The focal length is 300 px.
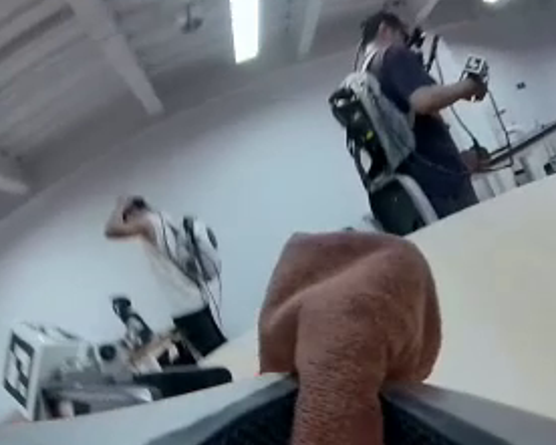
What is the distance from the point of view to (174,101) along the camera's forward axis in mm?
3430

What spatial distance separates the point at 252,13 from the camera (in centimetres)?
203.7

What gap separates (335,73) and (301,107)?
67.3 cm

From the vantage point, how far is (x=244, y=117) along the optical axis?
3.459m

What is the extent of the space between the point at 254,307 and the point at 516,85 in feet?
15.947

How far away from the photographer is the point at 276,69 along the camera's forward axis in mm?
3523

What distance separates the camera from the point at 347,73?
3567mm

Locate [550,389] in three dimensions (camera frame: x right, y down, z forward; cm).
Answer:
(14.9, 9.7, 11.5)

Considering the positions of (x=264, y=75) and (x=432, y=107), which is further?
(x=264, y=75)

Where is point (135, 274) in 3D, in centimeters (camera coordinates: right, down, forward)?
(-156.9, 56.3, 326.0)

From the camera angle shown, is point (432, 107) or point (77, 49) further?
point (77, 49)

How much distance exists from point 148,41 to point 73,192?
6.161ft

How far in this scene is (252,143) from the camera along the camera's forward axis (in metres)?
3.437

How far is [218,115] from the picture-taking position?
11.315ft

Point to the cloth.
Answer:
(335, 379)

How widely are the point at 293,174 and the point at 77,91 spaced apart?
2.448 meters

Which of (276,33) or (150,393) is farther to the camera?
(276,33)

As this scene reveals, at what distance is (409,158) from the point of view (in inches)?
40.24
